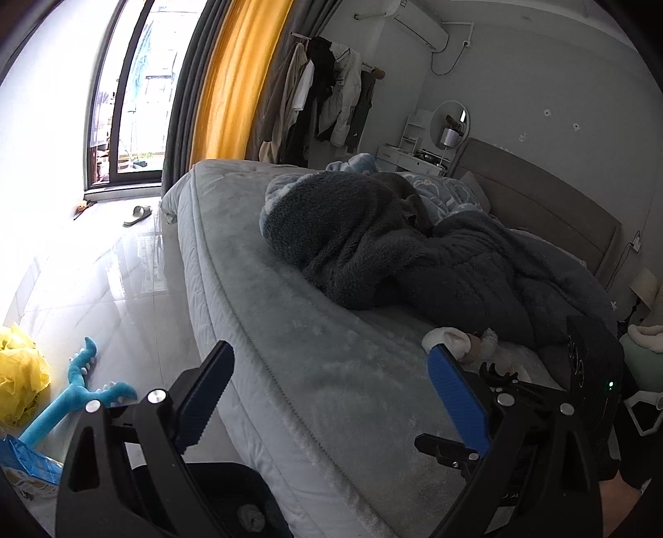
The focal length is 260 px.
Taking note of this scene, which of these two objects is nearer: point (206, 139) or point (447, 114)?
point (206, 139)

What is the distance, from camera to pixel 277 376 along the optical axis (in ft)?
0.823

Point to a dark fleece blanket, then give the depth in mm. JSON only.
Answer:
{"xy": [394, 248], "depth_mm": 328}

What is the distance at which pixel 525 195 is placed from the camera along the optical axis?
1.418 metres

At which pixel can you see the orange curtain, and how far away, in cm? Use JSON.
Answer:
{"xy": [236, 79], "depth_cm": 125.2}

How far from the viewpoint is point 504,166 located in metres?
1.563

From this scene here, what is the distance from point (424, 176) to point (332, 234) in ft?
2.557

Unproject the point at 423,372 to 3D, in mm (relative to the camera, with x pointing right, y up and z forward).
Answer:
(119, -124, 293)

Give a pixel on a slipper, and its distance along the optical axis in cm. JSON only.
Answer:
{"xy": [139, 215], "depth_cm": 121.8}

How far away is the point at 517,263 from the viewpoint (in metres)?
0.478

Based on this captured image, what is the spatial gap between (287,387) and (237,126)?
1.821 meters

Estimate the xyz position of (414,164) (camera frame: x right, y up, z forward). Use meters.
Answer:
(0.771, 1.000, 2.066)

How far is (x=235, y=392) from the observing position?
28.2 centimetres

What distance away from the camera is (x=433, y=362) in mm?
103

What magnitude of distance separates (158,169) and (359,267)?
2108mm

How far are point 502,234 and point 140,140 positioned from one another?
2325mm

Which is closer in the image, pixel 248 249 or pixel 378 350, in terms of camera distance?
pixel 378 350

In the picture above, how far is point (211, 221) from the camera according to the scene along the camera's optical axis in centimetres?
51.2

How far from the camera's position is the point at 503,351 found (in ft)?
1.250

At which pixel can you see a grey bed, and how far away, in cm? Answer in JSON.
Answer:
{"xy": [323, 331], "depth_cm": 31.2}

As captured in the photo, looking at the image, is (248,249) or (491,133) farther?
(491,133)
